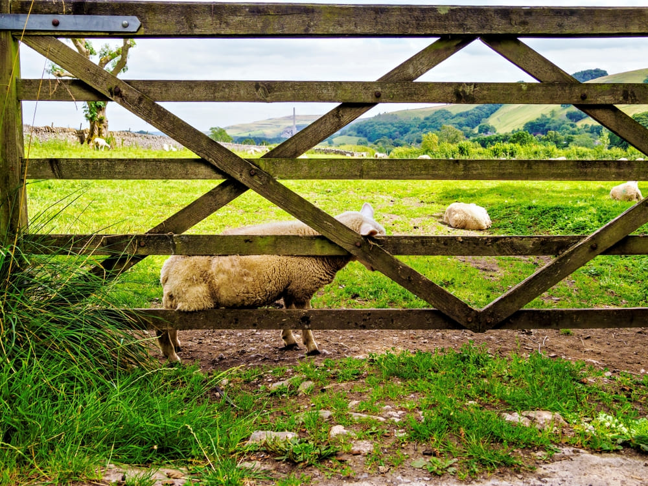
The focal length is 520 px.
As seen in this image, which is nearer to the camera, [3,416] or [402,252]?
[3,416]

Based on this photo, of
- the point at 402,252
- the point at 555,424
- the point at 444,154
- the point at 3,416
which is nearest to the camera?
the point at 3,416

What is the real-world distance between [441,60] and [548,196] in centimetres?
1042

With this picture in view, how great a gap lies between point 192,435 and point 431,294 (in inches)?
85.6

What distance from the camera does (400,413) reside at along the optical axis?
3816 millimetres

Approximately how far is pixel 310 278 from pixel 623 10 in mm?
3549

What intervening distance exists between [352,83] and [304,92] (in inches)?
15.3

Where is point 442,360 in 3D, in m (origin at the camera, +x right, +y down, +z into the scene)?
(1.08, 1.07, 4.75)

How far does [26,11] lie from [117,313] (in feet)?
7.85

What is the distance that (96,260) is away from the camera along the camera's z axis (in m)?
4.15

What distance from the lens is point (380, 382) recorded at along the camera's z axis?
14.5ft

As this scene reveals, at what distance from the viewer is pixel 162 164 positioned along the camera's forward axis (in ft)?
13.5

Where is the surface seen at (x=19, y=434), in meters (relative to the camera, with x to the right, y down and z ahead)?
(-1.68, 1.05, 2.87)

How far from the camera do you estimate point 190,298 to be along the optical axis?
4715mm

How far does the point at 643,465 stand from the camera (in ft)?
10.2

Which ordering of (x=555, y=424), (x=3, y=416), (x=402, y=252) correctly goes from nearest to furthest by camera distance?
(x=3, y=416), (x=555, y=424), (x=402, y=252)

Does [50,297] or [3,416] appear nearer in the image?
[3,416]

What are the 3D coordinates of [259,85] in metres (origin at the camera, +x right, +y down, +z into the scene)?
(-0.50, -1.22, 4.05)

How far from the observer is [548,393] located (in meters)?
4.05

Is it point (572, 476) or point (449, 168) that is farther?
point (449, 168)

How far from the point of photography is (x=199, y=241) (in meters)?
4.23

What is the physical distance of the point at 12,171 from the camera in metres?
4.05

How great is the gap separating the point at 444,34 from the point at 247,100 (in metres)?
1.60
